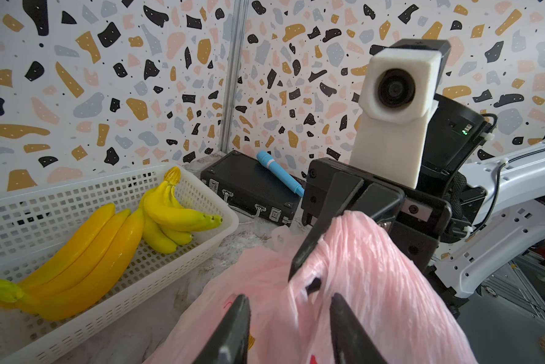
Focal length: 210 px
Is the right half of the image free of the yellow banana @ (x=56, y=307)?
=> yes
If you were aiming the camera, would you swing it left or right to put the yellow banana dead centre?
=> left
